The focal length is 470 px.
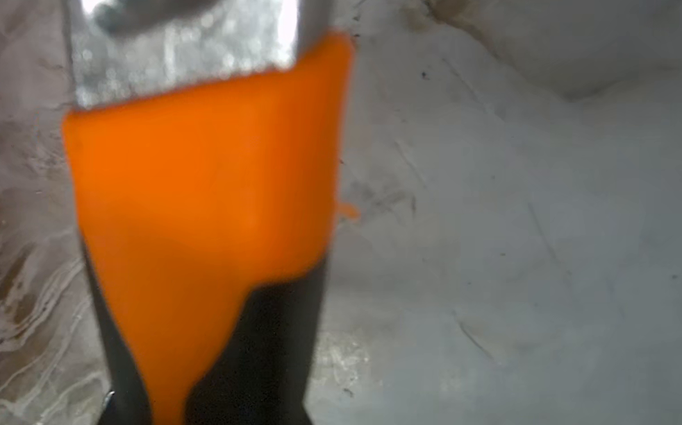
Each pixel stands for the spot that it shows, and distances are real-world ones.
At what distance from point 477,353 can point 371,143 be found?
8.5cm

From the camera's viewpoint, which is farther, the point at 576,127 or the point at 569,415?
the point at 569,415

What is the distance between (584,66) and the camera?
0.608 ft

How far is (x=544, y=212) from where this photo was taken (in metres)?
0.197

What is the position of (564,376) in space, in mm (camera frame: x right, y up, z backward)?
(76, -53, -209)

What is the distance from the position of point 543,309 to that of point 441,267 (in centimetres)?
3.6

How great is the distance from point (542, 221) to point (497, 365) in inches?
2.13

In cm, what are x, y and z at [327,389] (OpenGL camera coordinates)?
(-0.9, -6.9, -21.7)

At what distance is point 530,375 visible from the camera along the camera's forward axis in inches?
8.27

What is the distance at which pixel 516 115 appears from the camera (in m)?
0.190

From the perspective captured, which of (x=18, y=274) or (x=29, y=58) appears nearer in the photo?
(x=29, y=58)

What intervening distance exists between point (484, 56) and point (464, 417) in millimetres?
130

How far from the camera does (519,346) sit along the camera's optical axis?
208 millimetres

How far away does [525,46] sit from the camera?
18.4 cm

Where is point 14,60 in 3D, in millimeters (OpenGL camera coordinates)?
(-159, 68, -191)

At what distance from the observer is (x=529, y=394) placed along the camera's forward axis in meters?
0.212

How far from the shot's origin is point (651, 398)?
209 mm

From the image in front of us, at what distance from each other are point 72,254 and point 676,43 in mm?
250

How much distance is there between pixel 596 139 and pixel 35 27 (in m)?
0.236

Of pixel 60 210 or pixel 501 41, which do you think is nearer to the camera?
pixel 501 41

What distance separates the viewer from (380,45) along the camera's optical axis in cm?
18.5
